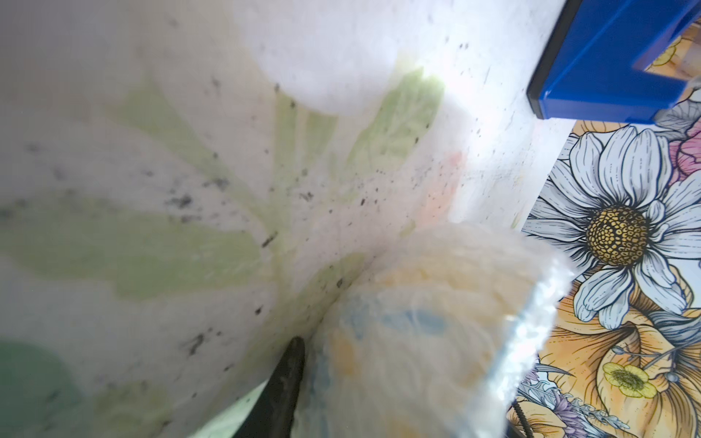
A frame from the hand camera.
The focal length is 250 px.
Measured from the camera, the worktop at pixel (114, 114) is 36 mm away.
The surface at (281, 309) sits 77 mm from the camera.
From the look of it, the surface at (194, 350) is 61 mm from the camera.
For the surface at (537, 408) versus the surface at (612, 90), the deeper object is the surface at (537, 408).
The z-distance from the camera to the surface at (590, 271) is 475 mm.
The depth of the surface at (539, 161) is 306 mm.
In camera coordinates, the surface at (568, 396) has a depth of 527 mm.
